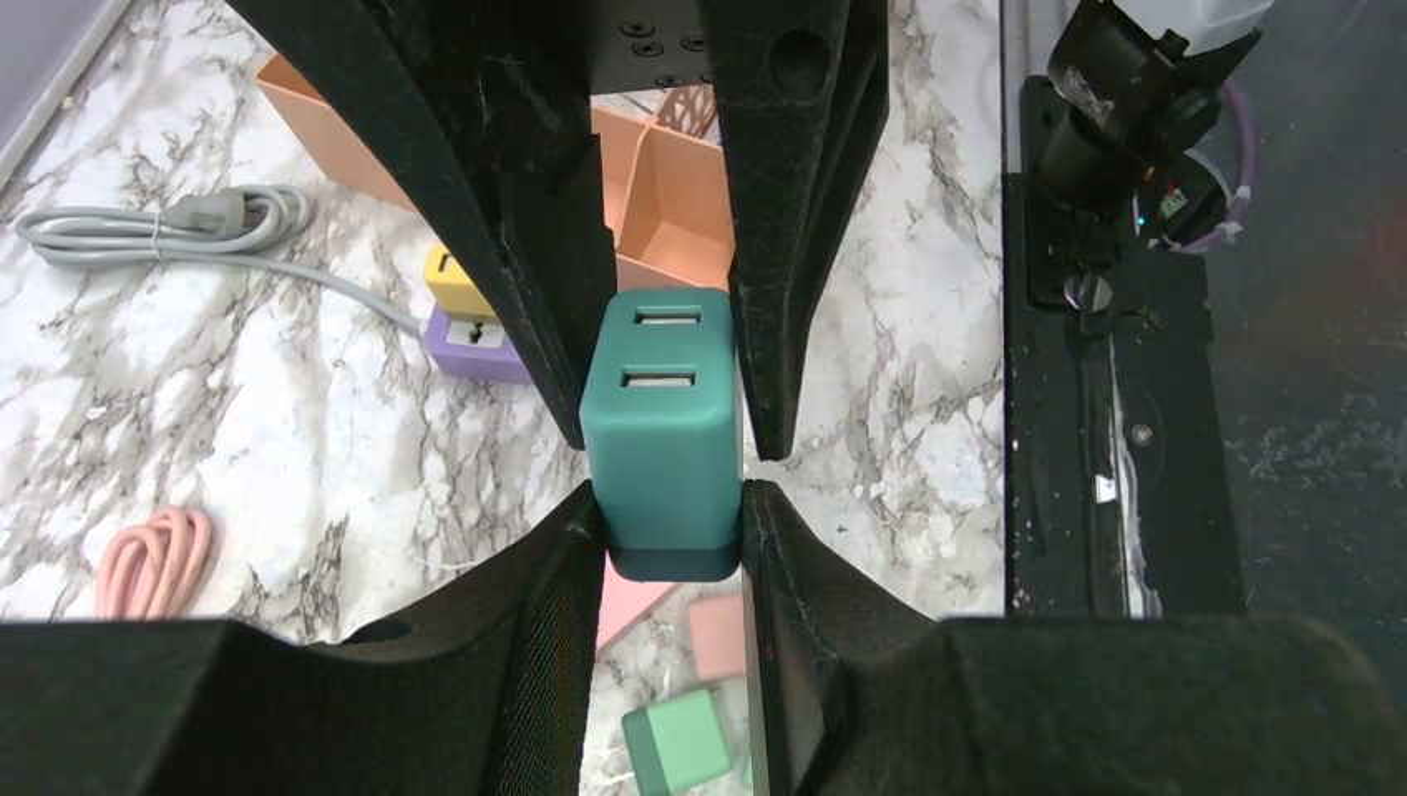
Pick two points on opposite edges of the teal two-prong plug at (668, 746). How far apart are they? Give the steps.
Physical size ~ 4.6 cm
Edge pixels: (630, 759), (722, 730)
Apparent size = sqrt((722 - 630)**2 + (759 - 730)**2) = 96 px
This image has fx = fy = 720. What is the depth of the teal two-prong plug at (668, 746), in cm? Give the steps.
Depth = focal length * physical size / apparent size = 720 * 4.6 / 96 = 34.5 cm
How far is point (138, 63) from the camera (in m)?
0.567
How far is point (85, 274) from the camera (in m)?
0.488
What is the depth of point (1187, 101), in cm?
37.6
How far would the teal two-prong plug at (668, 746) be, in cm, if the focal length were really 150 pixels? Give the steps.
Depth = focal length * physical size / apparent size = 150 * 4.6 / 96 = 7.2 cm
